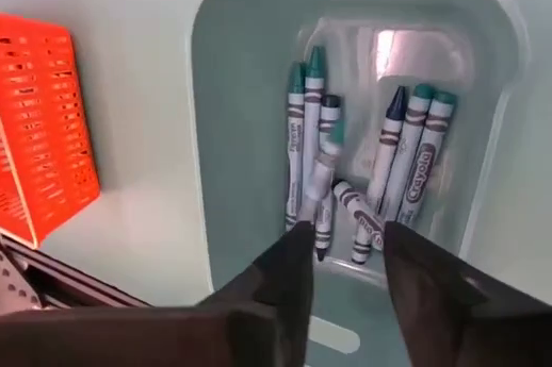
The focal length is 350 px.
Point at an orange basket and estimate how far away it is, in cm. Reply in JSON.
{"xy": [34, 179], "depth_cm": 21.3}
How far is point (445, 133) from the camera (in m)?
0.141
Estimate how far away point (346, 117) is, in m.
0.156
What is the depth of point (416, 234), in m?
0.094
